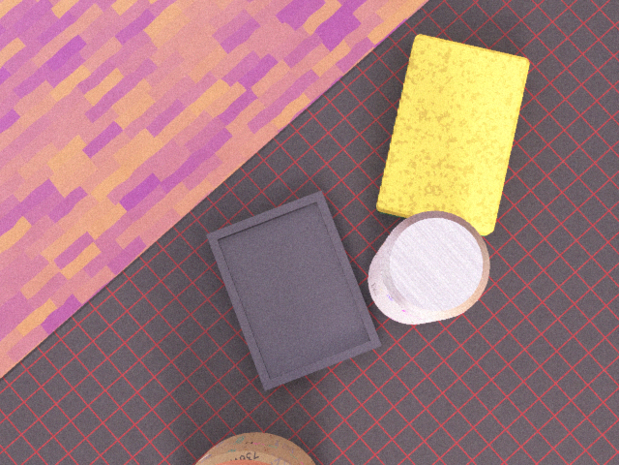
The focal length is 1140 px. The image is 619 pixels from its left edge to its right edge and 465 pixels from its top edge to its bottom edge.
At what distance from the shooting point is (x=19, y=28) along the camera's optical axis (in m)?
1.540

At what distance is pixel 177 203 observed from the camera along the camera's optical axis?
1516 mm

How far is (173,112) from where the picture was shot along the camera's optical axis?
5.015 ft

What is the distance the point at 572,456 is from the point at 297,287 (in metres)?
0.190

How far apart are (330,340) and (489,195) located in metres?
0.127

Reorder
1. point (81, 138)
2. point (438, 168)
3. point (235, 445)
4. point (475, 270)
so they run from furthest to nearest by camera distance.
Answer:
1. point (81, 138)
2. point (438, 168)
3. point (235, 445)
4. point (475, 270)

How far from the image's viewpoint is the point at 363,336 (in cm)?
67.6

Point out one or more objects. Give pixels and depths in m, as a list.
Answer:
- can (429, 268): 0.549 m

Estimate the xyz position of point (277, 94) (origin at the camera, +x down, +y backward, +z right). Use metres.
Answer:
(-0.185, -1.531, -0.044)

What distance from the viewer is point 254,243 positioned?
0.682 metres

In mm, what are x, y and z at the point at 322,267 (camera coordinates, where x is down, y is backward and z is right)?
(21, -680, 8)

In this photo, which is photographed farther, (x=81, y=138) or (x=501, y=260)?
(x=81, y=138)

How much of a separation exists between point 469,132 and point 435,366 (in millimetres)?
140

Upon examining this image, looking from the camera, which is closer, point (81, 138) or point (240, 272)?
point (240, 272)

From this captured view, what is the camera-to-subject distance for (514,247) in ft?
2.245

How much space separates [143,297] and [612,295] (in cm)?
28.1

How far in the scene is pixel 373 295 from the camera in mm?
656

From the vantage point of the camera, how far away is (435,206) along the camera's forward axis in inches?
26.07
